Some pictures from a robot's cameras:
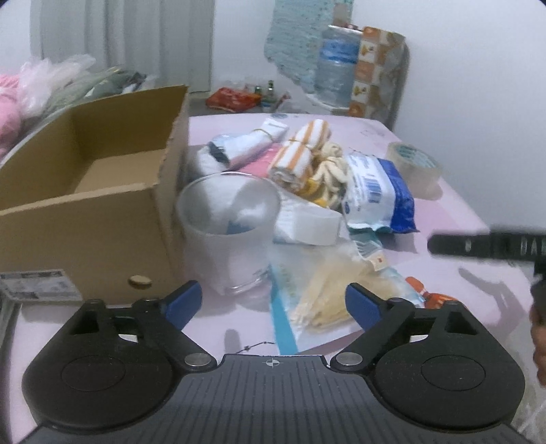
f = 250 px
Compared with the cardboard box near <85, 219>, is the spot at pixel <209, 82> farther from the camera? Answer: yes
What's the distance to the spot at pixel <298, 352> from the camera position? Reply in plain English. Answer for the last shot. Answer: Its depth is about 0.172 m.
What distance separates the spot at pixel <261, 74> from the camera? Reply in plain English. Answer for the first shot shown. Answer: I'd say 2.288 m.
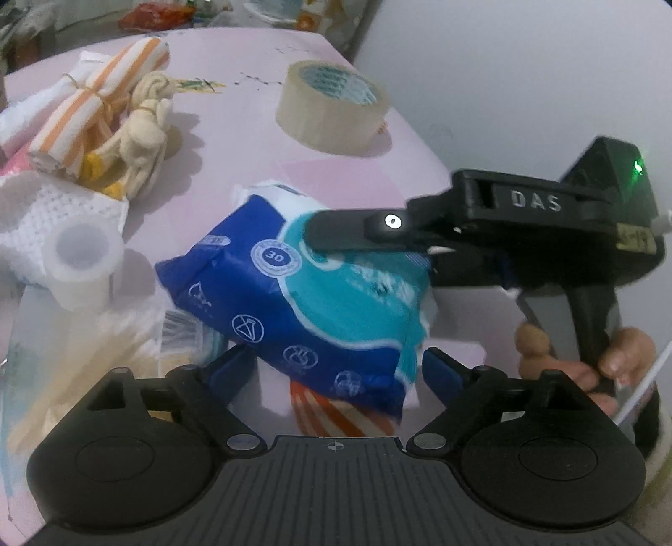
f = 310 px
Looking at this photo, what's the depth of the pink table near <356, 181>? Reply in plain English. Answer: I'd say 0.241 m.
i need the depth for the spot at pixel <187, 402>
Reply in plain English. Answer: Somewhere near 0.073 m.
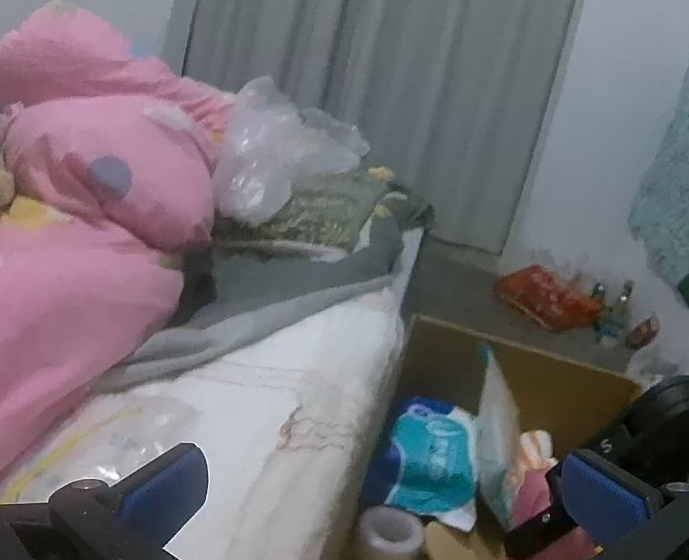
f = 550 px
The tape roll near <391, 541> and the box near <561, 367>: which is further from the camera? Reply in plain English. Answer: My answer is the box.
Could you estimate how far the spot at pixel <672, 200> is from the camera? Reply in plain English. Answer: 2.074 m.
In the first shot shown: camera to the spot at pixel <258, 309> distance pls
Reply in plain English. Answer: I'd say 0.201 m.
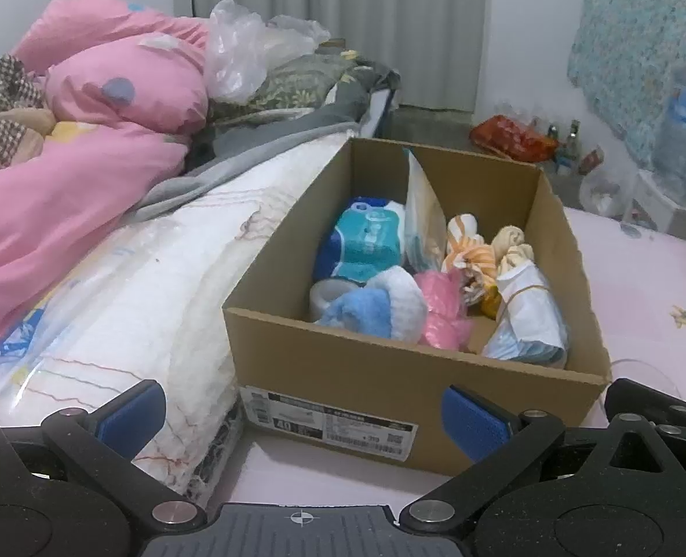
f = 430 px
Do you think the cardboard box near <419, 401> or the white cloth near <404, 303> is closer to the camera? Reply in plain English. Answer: The nearer one is the cardboard box.
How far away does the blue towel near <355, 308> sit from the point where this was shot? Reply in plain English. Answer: Depth: 0.274 m.
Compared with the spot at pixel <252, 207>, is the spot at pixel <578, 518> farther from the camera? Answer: no
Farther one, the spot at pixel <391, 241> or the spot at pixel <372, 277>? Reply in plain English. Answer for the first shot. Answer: the spot at pixel <391, 241>
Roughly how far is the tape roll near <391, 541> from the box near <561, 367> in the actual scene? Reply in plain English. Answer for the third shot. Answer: I'd say 0.211 m.
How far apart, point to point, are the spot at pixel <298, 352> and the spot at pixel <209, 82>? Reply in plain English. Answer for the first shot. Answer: Roughly 2.871 m.
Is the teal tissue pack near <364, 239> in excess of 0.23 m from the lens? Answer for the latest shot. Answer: yes
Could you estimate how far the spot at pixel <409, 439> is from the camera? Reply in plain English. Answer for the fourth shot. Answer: The depth is 0.245 m.
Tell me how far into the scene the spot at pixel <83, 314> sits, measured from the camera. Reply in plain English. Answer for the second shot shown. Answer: It's about 0.124 m away.
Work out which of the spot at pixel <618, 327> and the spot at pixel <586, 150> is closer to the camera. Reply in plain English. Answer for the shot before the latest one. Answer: That would be the spot at pixel <618, 327>.
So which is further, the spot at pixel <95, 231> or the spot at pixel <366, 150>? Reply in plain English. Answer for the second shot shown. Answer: The spot at pixel <366, 150>, I'd say.
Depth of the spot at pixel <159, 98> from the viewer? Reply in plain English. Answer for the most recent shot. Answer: Roughly 0.517 m from the viewpoint.
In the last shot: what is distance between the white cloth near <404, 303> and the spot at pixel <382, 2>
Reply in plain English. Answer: Close to 2.744 m.
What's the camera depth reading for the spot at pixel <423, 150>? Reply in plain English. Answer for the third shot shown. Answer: It's roughly 2.827 m from the lens.
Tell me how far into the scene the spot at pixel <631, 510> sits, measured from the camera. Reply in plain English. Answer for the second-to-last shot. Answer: Maybe 0.090 m.
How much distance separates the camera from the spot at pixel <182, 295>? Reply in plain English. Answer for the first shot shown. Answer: The spot at pixel <182, 295> sits about 0.108 m away.
